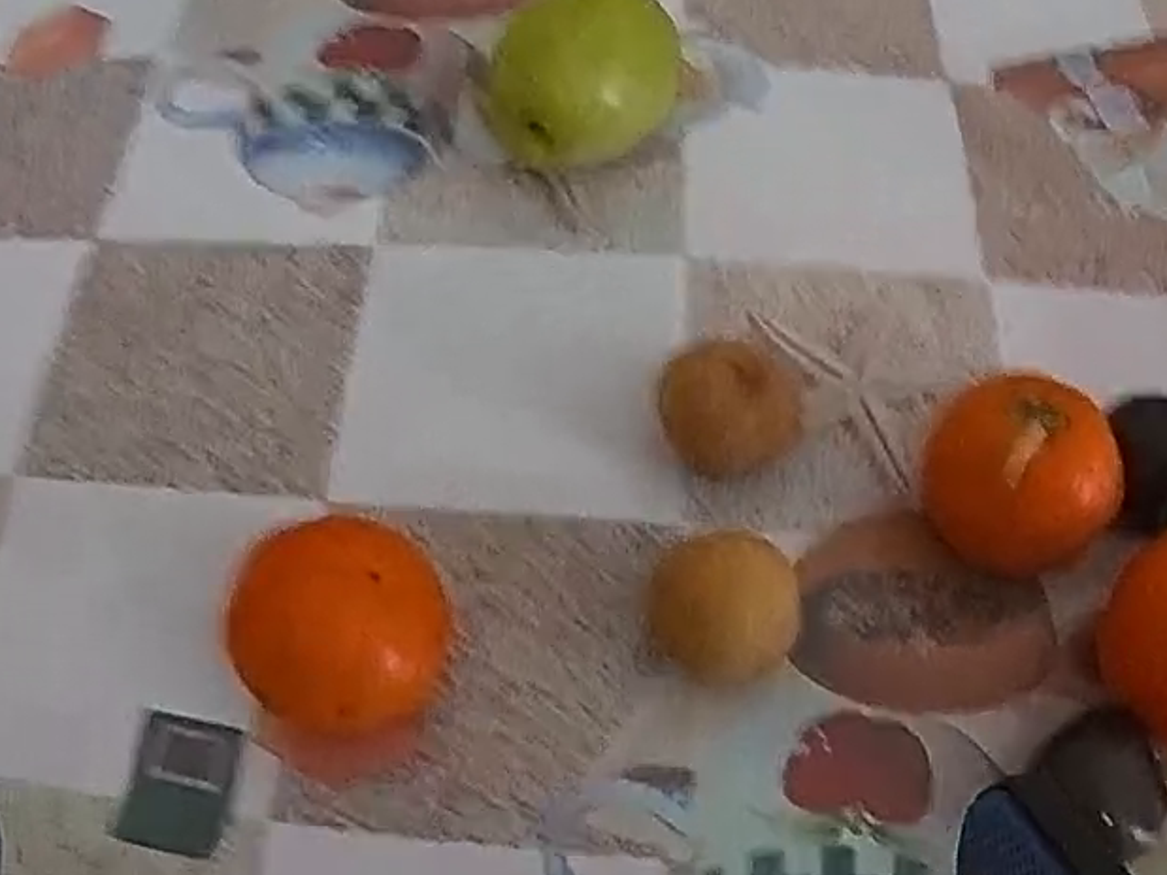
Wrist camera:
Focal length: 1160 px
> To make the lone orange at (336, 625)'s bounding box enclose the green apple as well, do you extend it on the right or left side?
Right.
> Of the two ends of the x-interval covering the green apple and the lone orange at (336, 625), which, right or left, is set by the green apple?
Right.
